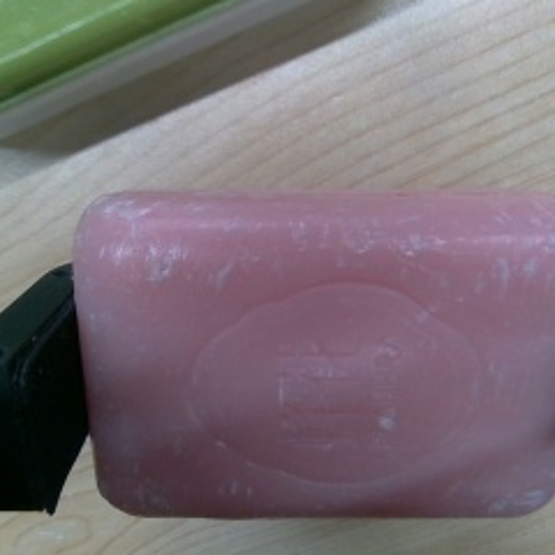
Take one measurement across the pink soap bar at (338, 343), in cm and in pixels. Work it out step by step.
Real size ~ 5.1 cm
Endpoints: (338, 193), (338, 514)
Apparent size = 514 - 193 = 321 px
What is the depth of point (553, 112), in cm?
11.8
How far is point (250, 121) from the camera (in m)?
0.119
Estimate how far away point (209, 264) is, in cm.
6.9
